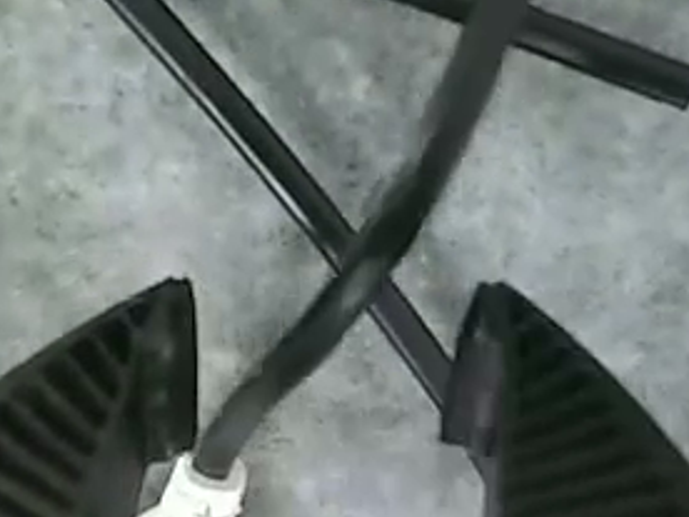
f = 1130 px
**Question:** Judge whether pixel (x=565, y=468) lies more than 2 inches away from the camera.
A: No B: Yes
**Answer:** B: Yes

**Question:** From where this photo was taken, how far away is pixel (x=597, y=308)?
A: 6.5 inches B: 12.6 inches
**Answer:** A: 6.5 inches

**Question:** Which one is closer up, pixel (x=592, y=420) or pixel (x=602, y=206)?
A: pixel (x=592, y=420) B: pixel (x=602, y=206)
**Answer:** A: pixel (x=592, y=420)

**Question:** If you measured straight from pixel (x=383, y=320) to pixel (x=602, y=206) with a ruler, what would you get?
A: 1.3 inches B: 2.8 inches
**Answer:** A: 1.3 inches

